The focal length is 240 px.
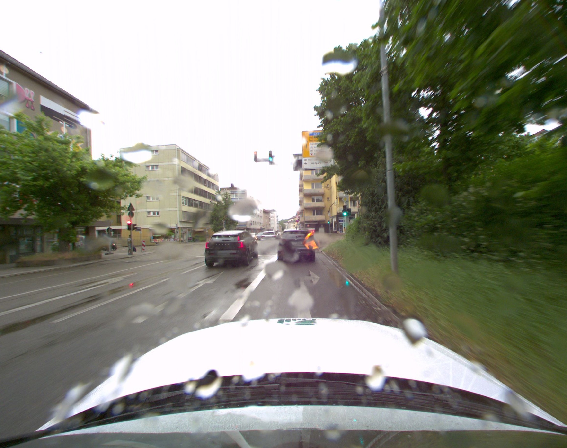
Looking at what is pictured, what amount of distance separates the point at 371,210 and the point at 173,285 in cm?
731

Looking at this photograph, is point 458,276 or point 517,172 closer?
point 458,276

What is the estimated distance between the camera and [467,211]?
15.7ft

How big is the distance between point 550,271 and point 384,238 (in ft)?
16.8

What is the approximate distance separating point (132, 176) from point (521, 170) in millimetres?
23171

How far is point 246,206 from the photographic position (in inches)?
2985

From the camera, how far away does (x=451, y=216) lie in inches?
207

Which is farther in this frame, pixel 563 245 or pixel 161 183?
pixel 161 183

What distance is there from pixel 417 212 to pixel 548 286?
4248 mm

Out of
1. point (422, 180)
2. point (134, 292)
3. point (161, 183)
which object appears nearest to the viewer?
point (134, 292)

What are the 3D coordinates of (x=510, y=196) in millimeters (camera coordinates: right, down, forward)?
(3281, -394, 3277)

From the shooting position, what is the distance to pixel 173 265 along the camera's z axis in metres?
11.0

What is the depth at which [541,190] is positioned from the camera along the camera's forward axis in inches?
132

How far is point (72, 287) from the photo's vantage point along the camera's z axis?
23.4 feet

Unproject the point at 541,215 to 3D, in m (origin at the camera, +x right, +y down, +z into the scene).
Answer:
(4.12, -0.13, 3.59)

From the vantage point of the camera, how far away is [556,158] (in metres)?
2.79

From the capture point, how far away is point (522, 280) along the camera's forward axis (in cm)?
306

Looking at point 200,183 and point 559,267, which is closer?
point 559,267

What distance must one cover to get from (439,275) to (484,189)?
7.16 feet

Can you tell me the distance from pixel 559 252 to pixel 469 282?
4.74 feet

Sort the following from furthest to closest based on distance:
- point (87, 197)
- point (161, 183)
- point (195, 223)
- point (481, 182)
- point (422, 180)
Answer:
point (195, 223)
point (161, 183)
point (87, 197)
point (422, 180)
point (481, 182)

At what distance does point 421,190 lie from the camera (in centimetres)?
777

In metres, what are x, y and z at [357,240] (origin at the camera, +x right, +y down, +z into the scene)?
(3.73, 0.82, 11.64)
